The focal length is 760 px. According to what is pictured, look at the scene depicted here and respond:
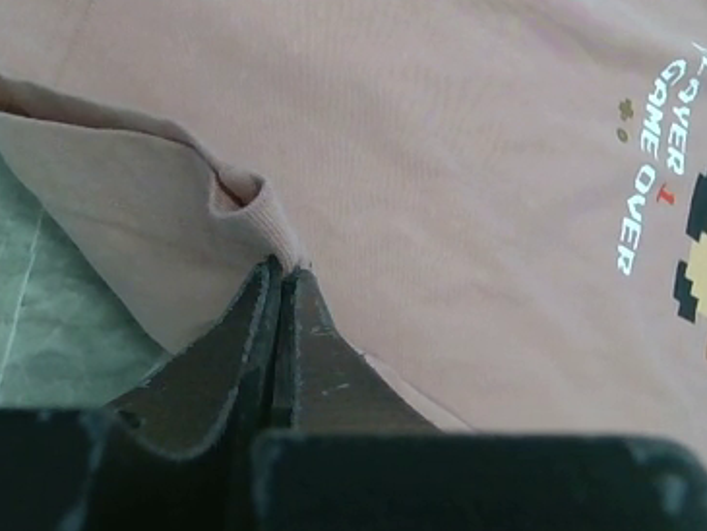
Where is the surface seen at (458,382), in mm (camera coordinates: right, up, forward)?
(41, -46, 310)

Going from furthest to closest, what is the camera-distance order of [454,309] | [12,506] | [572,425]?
[572,425] → [454,309] → [12,506]

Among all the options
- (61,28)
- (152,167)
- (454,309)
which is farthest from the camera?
(454,309)

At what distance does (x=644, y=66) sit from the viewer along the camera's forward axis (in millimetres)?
375

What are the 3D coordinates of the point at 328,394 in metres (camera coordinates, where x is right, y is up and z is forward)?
(-0.003, -0.014, 0.086)

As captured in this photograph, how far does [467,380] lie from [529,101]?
0.404 feet

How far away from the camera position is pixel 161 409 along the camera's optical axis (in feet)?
0.262

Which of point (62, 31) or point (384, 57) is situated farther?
point (384, 57)

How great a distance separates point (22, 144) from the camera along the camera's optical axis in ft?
0.651

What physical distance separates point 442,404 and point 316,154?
0.112 metres

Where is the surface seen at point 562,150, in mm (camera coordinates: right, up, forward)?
(94, 52, 342)

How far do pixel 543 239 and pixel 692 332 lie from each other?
0.116 m

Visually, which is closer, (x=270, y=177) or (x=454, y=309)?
(x=270, y=177)

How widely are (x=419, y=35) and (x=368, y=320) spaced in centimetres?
11.4

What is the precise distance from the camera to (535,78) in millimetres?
333

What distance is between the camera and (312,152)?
271mm

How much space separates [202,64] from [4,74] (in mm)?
64

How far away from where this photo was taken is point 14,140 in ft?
0.652

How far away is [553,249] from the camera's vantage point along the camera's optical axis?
1.113ft

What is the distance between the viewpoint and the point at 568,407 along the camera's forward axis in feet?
1.132

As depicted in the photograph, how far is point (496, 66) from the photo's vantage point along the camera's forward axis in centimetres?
32.1

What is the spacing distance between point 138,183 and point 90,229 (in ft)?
0.078

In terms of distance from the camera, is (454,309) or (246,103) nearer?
(246,103)
